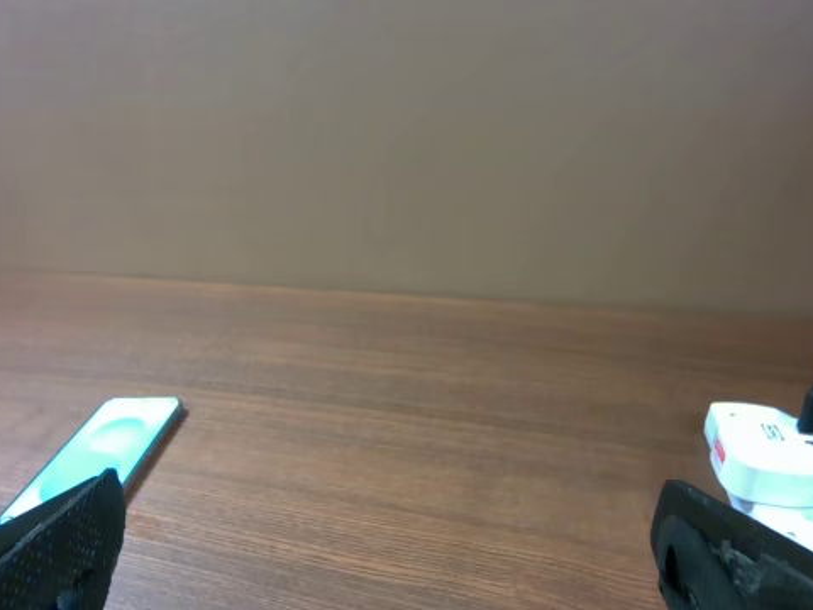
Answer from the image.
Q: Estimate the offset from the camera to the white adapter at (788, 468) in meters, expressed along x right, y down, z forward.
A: 0.213, 0.088, 0.290
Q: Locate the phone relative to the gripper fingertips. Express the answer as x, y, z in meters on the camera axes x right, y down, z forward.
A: -0.202, 0.064, 0.318
